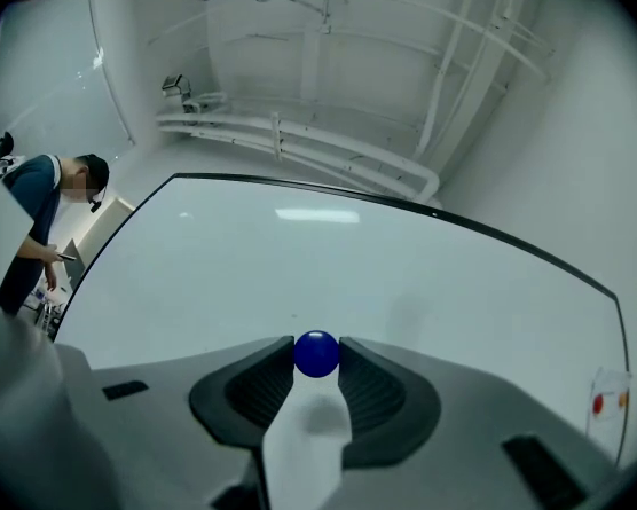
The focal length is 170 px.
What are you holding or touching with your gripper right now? A round, glossy blue object
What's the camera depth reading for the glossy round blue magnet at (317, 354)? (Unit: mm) Somewhere near 102 mm.
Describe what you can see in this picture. A gripper holds a shiny blue round object in front of a large white board with a dark border, with white pipes overhead and a person in a dark cap looking down at a handheld device on the left.
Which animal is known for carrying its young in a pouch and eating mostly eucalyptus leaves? The koala
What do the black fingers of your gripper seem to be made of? They look like they are made of black plastic or rubber.
